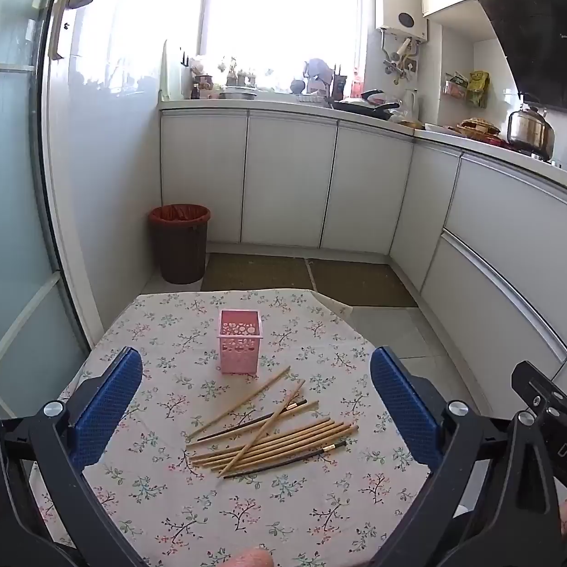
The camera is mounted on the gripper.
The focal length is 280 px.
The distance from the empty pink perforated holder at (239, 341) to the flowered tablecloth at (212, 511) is 28cm.
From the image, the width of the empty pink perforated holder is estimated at 7cm.
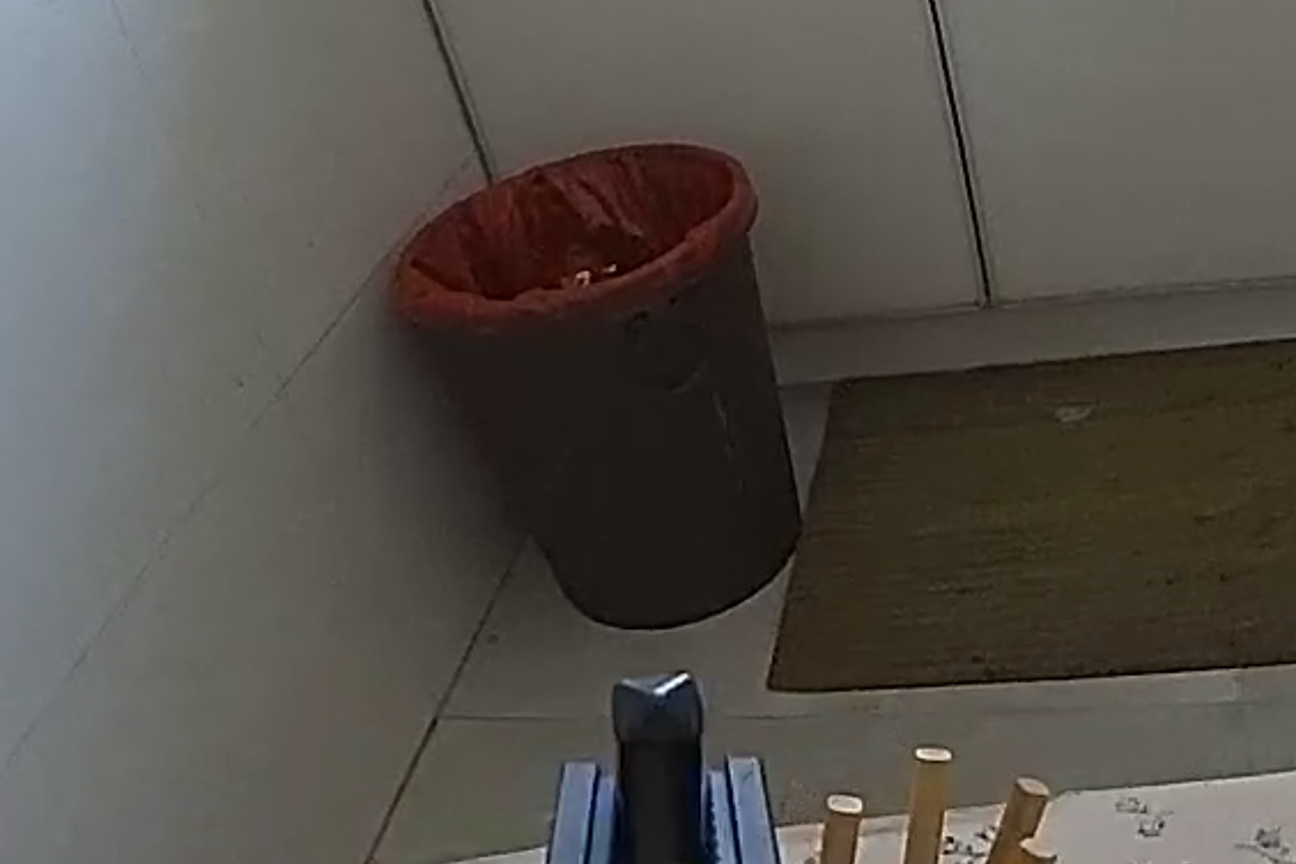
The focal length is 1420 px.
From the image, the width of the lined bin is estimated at 23cm.
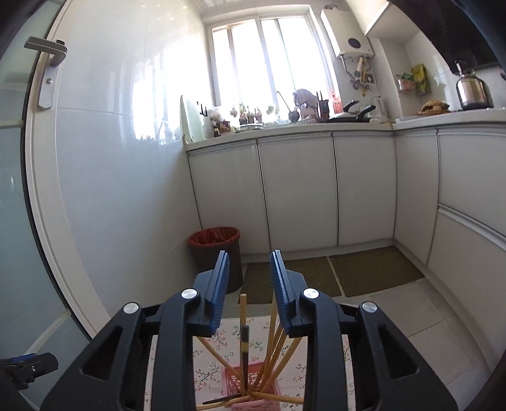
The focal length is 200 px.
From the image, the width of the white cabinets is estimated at 39cm.
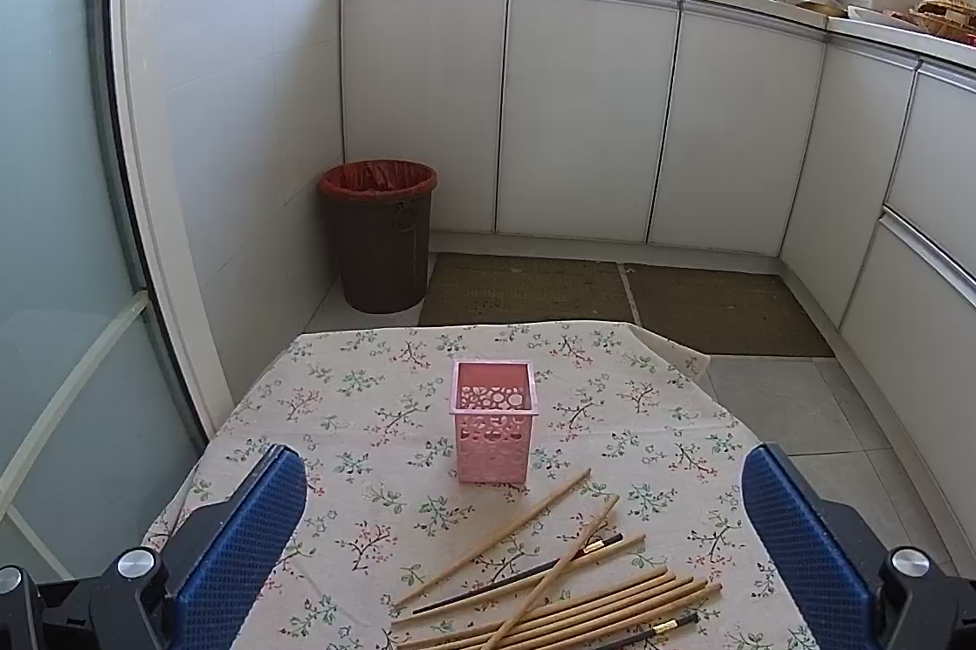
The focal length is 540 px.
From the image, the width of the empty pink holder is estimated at 7cm.
